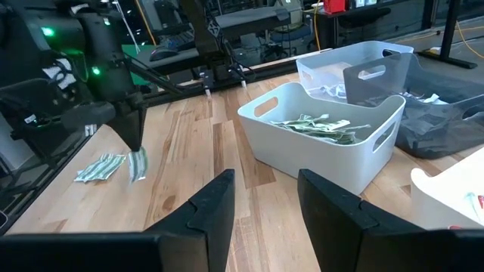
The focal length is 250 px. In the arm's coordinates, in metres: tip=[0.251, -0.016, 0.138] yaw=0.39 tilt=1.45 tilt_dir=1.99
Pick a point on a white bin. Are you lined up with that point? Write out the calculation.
White bin: pixel (350, 163)
Where the gripper would land if lowered straight down: below the picture
Offset right in the picture ~ 0.081 m
Offset up in the picture ~ 0.129 m
Picture right, in the arm's axes = (cos(yaw), sin(yaw)) = (cos(0.39), sin(0.39)) = (0.925, 0.380)
Picture up, in the arm's axes = (-sin(yaw), cos(yaw)) = (-0.380, 0.925)
Move = offset right * picture right + offset up * picture up = 0.081 * (0.925, 0.380) + 0.129 * (-0.380, 0.925) = (0.026, 0.150) m
New position = tip + move = (0.251, -0.016) + (0.026, 0.150) = (0.277, 0.134) m
Length of the move = sqrt(0.026**2 + 0.150**2) = 0.152 m
Lined up (within 0.02 m)? 0.152 >= 0.02, so no
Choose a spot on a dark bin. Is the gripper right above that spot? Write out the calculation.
Dark bin: pixel (441, 131)
Where the gripper would land if lowered straight down: below the picture
Offset right in the picture ~ 0.220 m
Offset up in the picture ~ 0.193 m
Picture right, in the arm's axes = (cos(yaw), sin(yaw)) = (cos(0.39), sin(0.39)) = (0.925, 0.380)
Picture up, in the arm's axes = (-sin(yaw), cos(yaw)) = (-0.380, 0.925)
Move = offset right * picture right + offset up * picture up = 0.220 * (0.925, 0.380) + 0.193 * (-0.380, 0.925) = (0.130, 0.262) m
New position = tip + move = (0.251, -0.016) + (0.130, 0.262) = (0.381, 0.246) m
Length of the move = sqrt(0.130**2 + 0.262**2) = 0.292 m
Lined up (within 0.02 m)? 0.292 >= 0.02, so no
